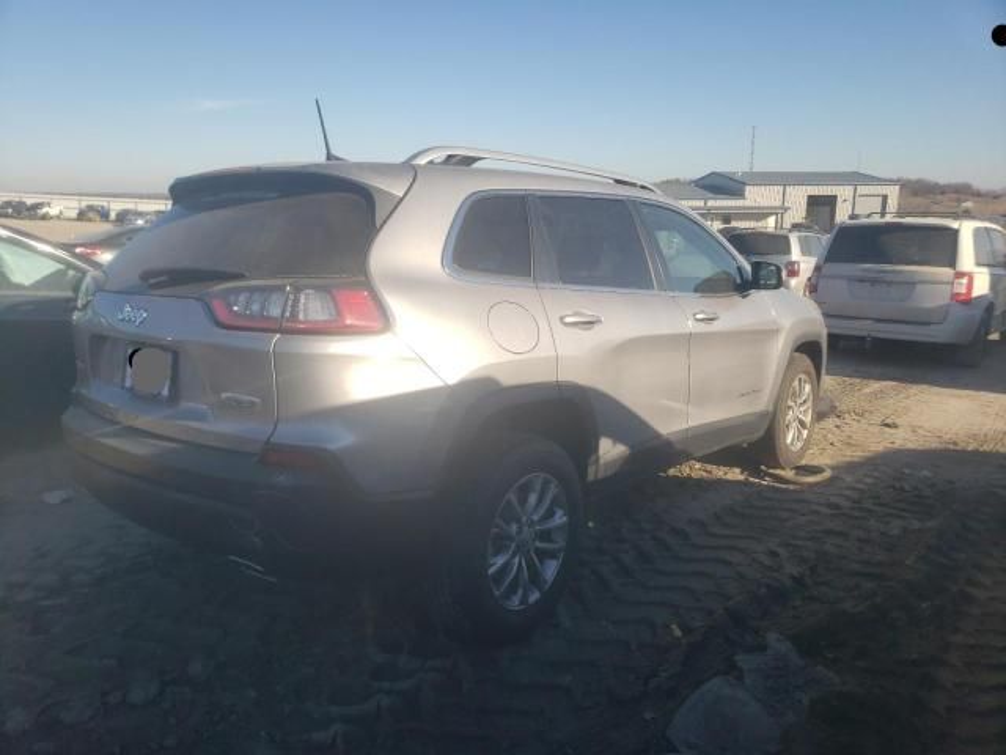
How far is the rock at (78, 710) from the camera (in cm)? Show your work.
Edge pixels: (59, 709), (96, 709)
Real size ≈ 12.5 cm
Size in pixels = 96 − 59 = 37 px
Focal length ≈ 820 px
Distance = focal length × real size ÷ size in pixels = 820 × 12.5 ÷ 37 = 277.0 cm
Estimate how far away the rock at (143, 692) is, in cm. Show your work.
Edge pixels: (127, 690), (160, 690)
Real size ≈ 11.5 cm
Size in pixels = 160 − 127 = 33 px
Distance = focal length × real size ÷ size in pixels = 820 × 11.5 ÷ 33 = 285.8 cm
